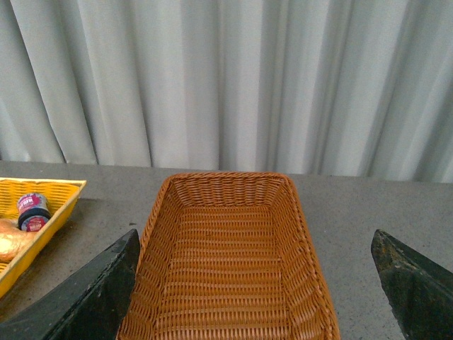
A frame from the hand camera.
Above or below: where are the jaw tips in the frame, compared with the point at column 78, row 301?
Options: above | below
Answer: above
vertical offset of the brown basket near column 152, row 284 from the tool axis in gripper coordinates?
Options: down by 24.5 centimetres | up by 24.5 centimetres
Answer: down by 24.5 centimetres
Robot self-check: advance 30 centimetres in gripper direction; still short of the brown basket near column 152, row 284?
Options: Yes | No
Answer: No
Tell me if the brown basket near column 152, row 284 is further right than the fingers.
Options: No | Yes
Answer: No
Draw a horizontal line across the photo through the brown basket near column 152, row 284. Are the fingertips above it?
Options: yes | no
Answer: yes
